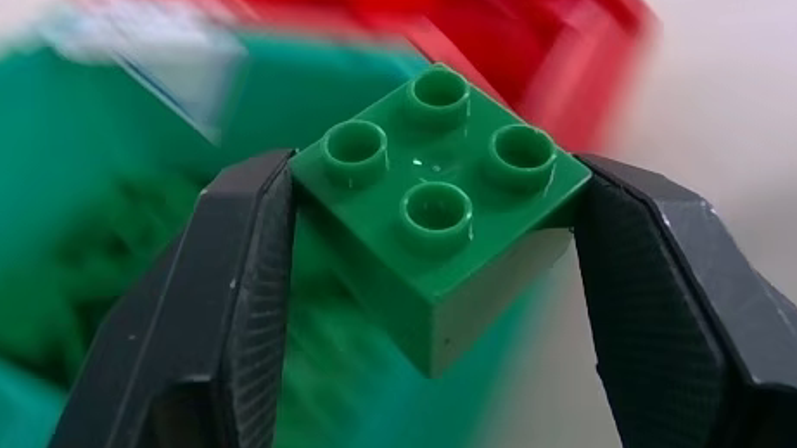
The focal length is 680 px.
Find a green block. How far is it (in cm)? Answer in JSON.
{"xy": [439, 187], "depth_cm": 9.0}
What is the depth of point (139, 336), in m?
0.061
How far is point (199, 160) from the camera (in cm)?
23.9
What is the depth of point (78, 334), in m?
0.198
